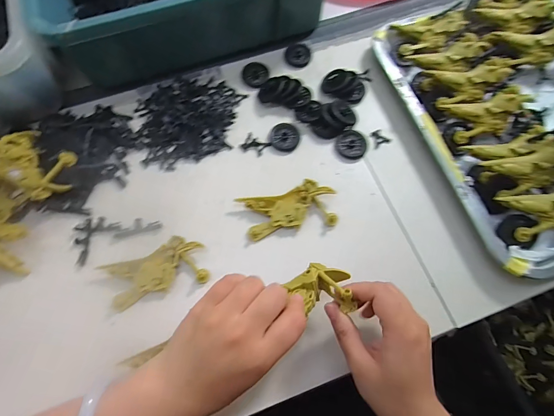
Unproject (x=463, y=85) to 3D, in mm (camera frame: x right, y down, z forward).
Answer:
(214, -140, 361)

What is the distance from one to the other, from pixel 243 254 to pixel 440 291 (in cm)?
20.5

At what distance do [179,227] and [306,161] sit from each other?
0.16 metres

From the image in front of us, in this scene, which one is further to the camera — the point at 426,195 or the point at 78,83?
the point at 78,83

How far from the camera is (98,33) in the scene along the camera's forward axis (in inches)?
12.68

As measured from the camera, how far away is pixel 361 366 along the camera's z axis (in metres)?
0.24

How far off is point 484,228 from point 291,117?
246 mm

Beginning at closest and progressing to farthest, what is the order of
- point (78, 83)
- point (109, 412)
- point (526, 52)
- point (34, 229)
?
point (109, 412)
point (34, 229)
point (526, 52)
point (78, 83)

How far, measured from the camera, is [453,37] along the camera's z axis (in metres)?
0.39

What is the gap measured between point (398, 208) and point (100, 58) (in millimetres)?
451

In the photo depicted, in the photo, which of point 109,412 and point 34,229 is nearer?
point 109,412

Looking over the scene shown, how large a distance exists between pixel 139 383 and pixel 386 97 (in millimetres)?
391

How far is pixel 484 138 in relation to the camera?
0.37 m

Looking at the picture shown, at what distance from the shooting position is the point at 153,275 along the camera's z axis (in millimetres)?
314

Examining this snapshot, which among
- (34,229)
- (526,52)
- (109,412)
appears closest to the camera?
(109,412)

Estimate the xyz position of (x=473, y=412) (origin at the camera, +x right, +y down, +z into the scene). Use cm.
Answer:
(45.6, 47.2, 72.9)

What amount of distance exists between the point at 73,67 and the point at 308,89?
0.32m

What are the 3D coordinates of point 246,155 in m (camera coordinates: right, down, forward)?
(-0.036, -0.063, 0.375)

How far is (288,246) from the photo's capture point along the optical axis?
33.5cm

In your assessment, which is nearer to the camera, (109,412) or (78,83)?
(109,412)

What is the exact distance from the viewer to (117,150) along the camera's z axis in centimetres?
37.5

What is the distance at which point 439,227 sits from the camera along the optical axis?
1.098ft

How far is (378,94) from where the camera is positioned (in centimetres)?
39.8
